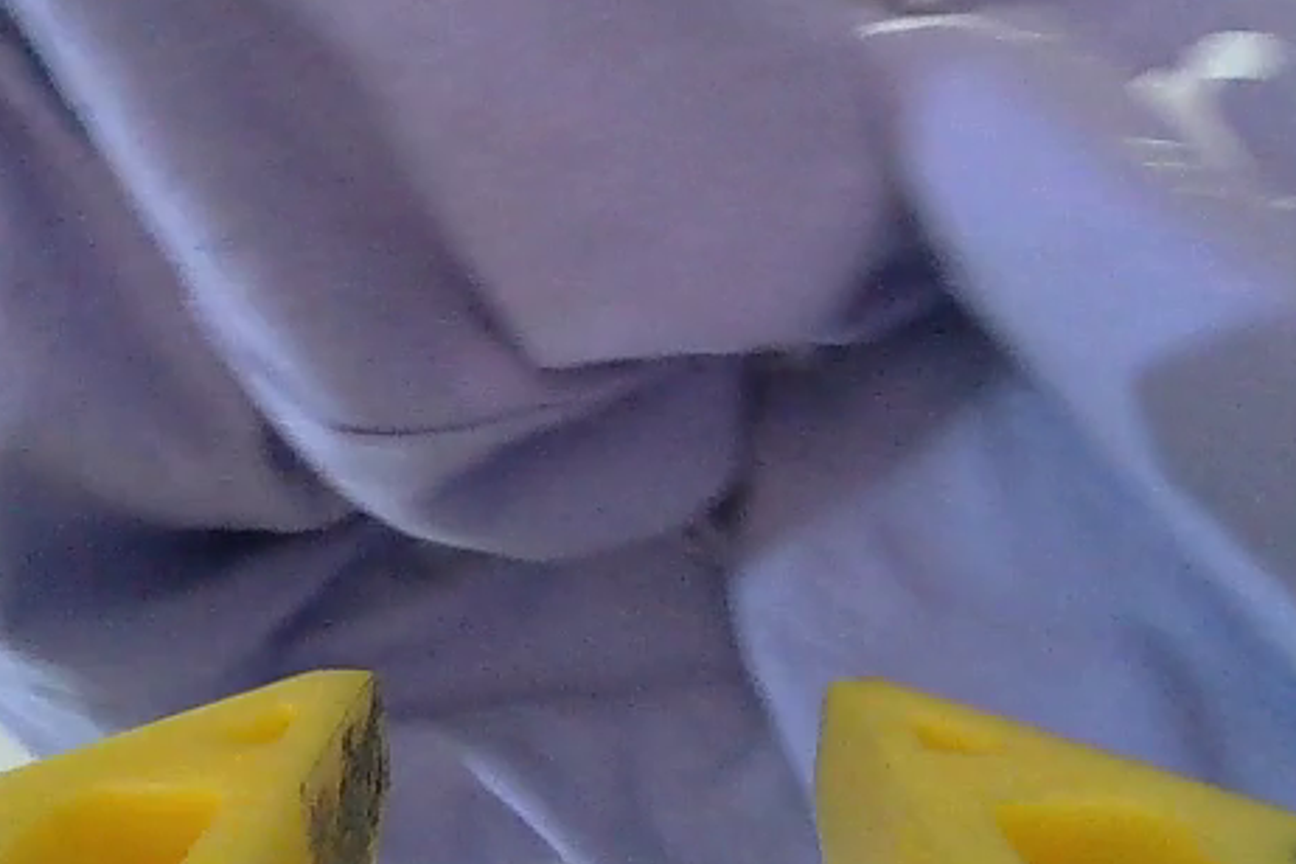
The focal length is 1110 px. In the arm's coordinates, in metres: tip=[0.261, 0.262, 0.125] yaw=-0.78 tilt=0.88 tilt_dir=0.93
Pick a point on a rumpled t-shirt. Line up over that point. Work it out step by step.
Rumpled t-shirt: at (537, 166)
Where the gripper would land: (697, 765)
Gap right in the picture ~ -0.006 m
Gap up in the picture ~ 0.054 m
Picture right, in the arm's axes = (cos(yaw), sin(yaw)) = (cos(-0.78), sin(-0.78)) = (0.711, -0.703)
Picture up, in the arm's axes = (-sin(yaw), cos(yaw)) = (0.703, 0.711)
Move = gap right * picture right + gap up * picture up = -0.006 * (0.711, -0.703) + 0.054 * (0.703, 0.711) = (0.034, 0.043) m
Goal = tip + move = (0.261, 0.262) + (0.034, 0.043) = (0.295, 0.305) m
Length of the move = sqrt(0.034**2 + 0.043**2) = 0.055 m
Lined up before the move (within 0.02 m)? 0.055 >= 0.02, so no
